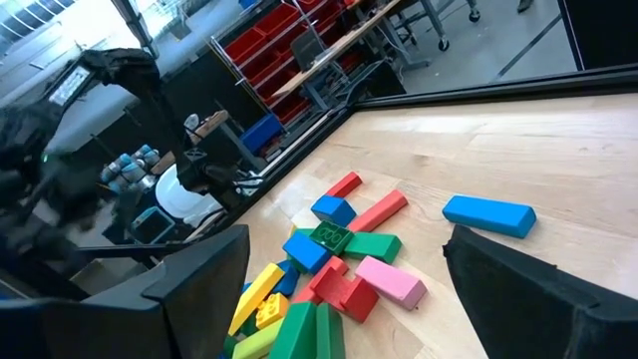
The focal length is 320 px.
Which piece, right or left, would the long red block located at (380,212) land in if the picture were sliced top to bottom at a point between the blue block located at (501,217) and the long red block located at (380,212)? left
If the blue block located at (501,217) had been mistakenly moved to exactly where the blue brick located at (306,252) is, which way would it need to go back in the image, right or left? right
